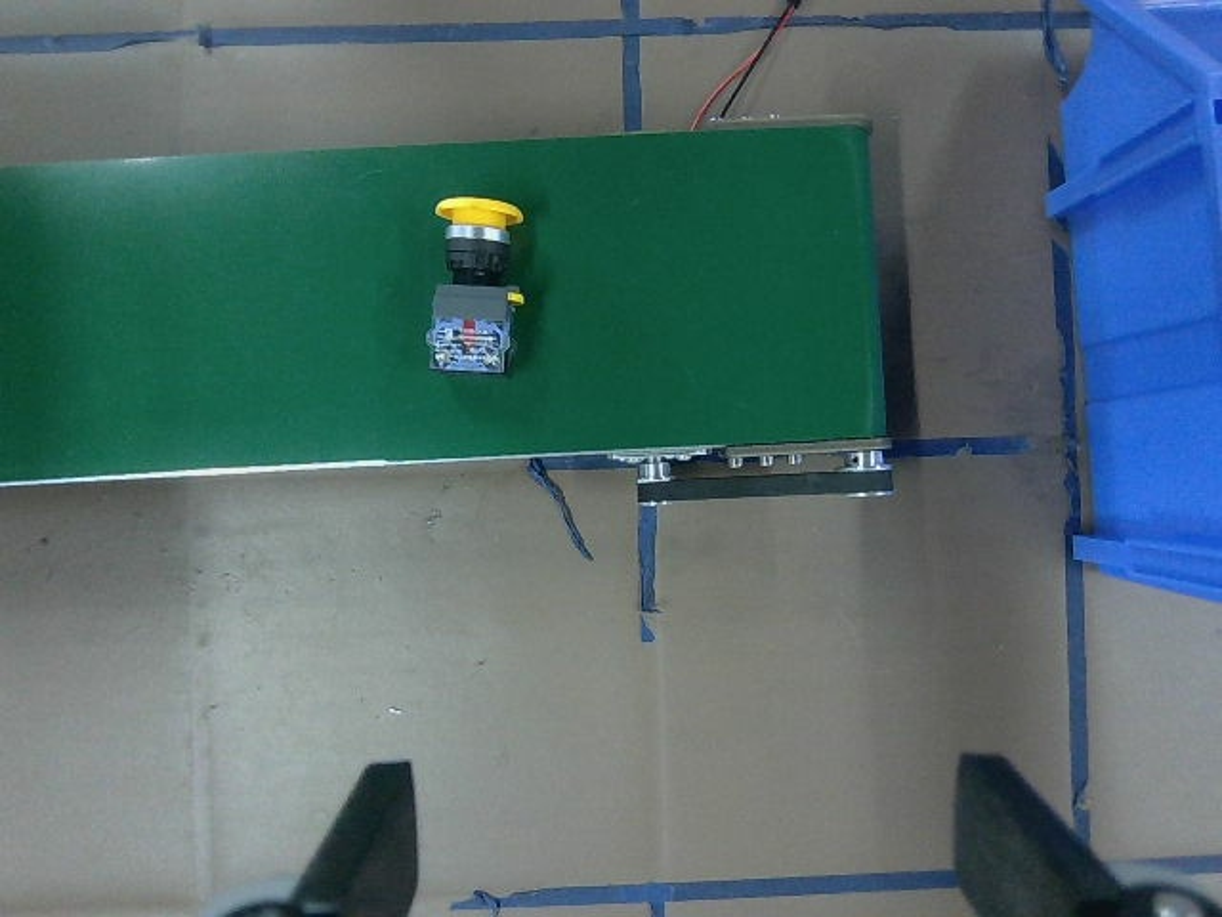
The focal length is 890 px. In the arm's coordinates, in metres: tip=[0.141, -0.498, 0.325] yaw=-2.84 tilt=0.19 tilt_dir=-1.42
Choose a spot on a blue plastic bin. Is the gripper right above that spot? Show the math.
Blue plastic bin: at (1138, 199)
Going straight down, the gripper lands at: (624, 609)
Error right in the picture ≈ 0.248 m
Error up in the picture ≈ 0.194 m
Picture right, in the arm's axes = (cos(yaw), sin(yaw)) = (cos(-2.84), sin(-2.84)) = (-0.955, -0.297)
Picture up, in the arm's axes = (-sin(yaw), cos(yaw)) = (0.297, -0.955)
Move = error right × picture right + error up × picture up = 0.248 × (-0.955, -0.297) + 0.194 × (0.297, -0.955) = (-0.179, -0.259) m
Target = tip + move = (0.141, -0.498) + (-0.179, -0.259) = (-0.038, -0.757) m
Distance to move = √((-0.179)² + (-0.259)²) = 0.315 m
Lined up (within 0.02 m)? 0.315 ≥ 0.02, so no
